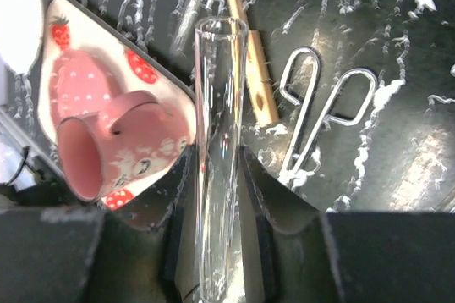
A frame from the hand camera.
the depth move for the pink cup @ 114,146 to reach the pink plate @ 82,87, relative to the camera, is farther
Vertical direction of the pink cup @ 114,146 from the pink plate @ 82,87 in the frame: down
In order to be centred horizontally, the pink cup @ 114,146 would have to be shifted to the right.
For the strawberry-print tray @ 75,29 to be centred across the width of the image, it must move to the right.
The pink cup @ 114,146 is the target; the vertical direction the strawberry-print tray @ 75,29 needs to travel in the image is down.
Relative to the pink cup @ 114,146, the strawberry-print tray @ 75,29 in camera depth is farther.
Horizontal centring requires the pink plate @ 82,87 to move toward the right.
